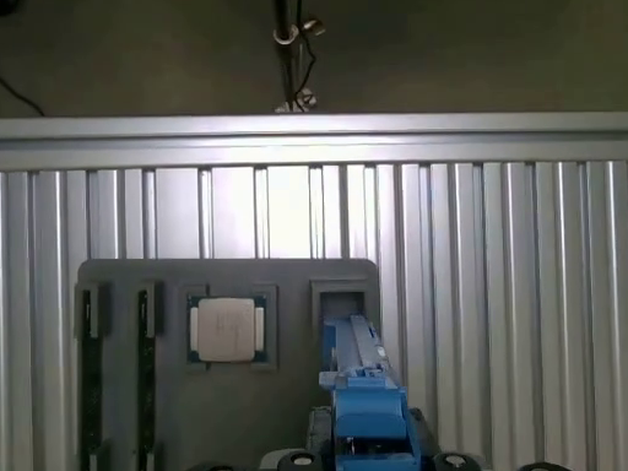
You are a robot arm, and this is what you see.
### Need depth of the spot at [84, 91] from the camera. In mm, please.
1164 millimetres

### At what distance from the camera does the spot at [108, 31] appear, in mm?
1173 millimetres

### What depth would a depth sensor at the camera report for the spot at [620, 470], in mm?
348 millimetres

